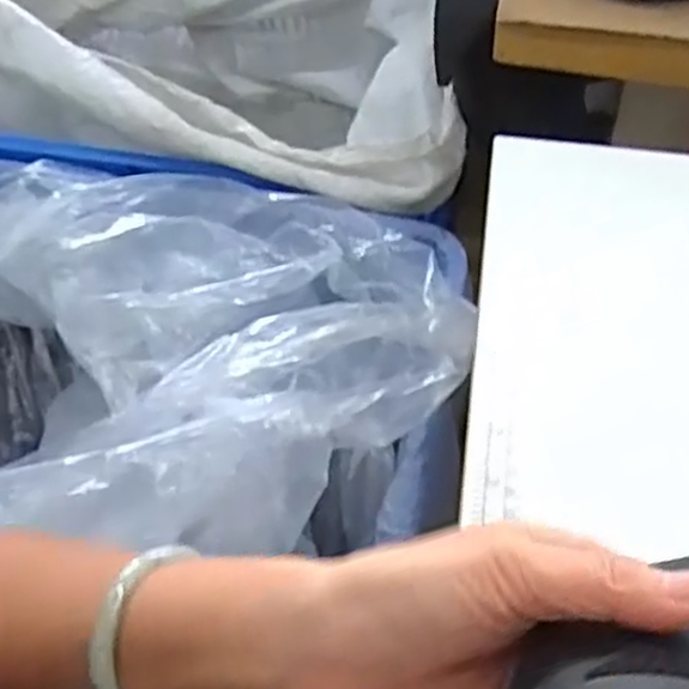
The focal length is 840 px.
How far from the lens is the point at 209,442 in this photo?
49.5 cm

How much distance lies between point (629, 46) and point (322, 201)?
0.964 feet

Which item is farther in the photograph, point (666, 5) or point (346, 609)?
point (666, 5)

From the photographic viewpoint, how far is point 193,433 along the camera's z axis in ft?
1.589

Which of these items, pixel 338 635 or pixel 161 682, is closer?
pixel 338 635

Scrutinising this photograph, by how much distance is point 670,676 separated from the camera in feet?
0.704

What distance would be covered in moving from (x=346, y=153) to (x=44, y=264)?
0.875 ft

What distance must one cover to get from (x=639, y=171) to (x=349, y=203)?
1.037 feet

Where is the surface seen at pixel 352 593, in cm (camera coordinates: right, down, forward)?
(0.5, 6.9, 26.3)

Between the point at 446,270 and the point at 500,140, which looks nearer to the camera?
the point at 500,140

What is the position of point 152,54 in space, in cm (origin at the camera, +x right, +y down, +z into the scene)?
(-24.6, -37.7, 109.1)

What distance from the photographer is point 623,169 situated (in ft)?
1.636

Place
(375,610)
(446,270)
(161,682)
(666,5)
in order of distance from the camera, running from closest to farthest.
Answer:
(375,610)
(161,682)
(666,5)
(446,270)

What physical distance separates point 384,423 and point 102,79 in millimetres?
434

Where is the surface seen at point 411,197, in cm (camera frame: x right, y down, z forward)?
(6.1, -13.3, 74.7)

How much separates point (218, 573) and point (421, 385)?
0.290 m

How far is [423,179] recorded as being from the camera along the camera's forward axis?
2.437 ft

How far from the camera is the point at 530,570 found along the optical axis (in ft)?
0.788

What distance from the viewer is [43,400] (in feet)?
2.428

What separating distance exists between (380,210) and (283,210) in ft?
0.278

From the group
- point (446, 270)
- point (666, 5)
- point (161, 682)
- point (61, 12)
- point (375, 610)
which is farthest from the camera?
point (61, 12)

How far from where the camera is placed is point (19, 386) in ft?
2.420

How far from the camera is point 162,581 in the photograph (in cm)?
32.7
